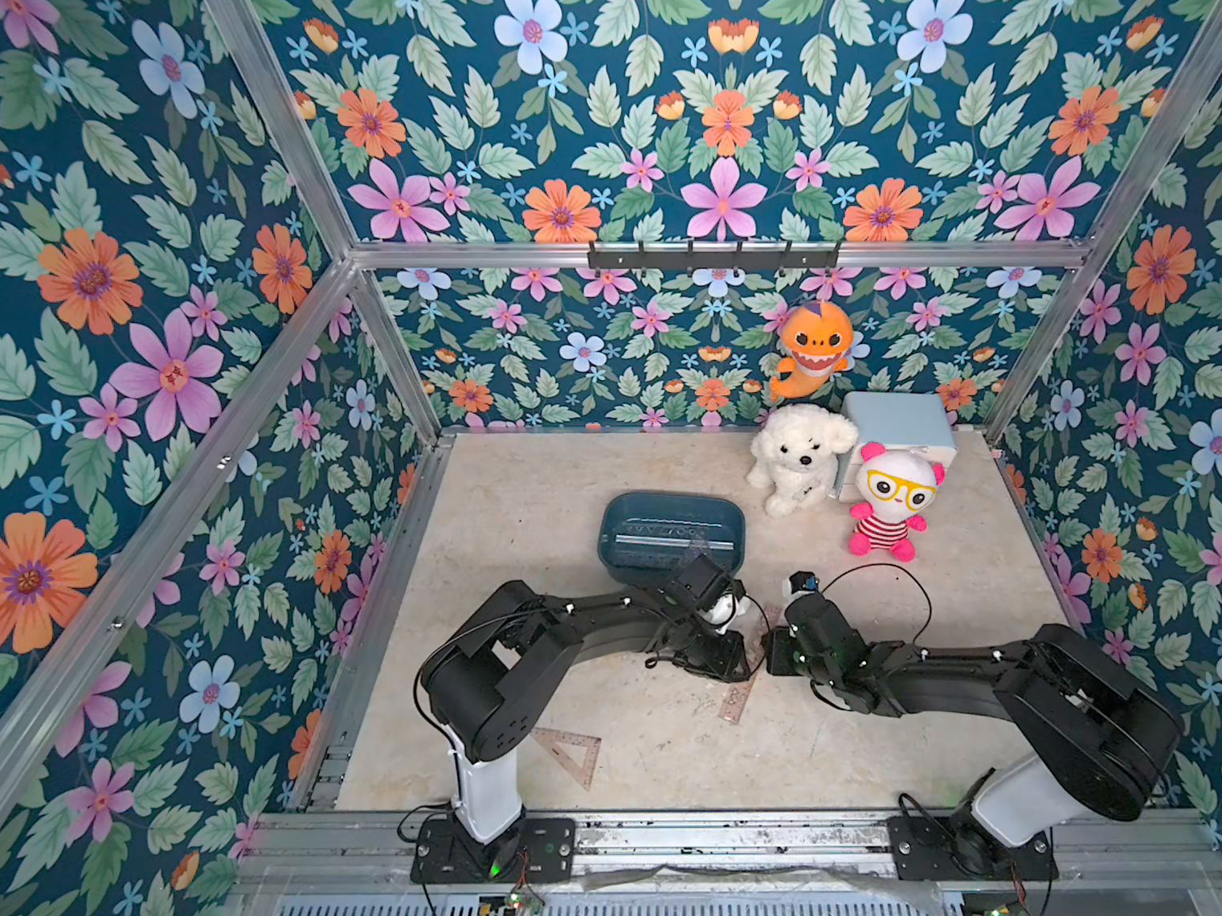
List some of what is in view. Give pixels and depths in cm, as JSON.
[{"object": "brown triangle ruler", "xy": [550, 739], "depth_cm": 84.7}, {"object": "white plush dog", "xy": [796, 448], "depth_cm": 96.7}, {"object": "pink white plush doll", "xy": [898, 488], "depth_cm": 94.3}, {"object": "orange plush monster", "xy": [818, 337], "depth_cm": 98.6}]
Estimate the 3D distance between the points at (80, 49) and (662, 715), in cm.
97.5
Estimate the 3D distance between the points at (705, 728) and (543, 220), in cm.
80.9
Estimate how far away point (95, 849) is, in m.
0.570
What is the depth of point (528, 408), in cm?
122.6
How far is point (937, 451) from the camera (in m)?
0.991
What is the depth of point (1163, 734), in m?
0.462
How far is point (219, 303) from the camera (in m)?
0.719
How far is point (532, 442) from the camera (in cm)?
122.9
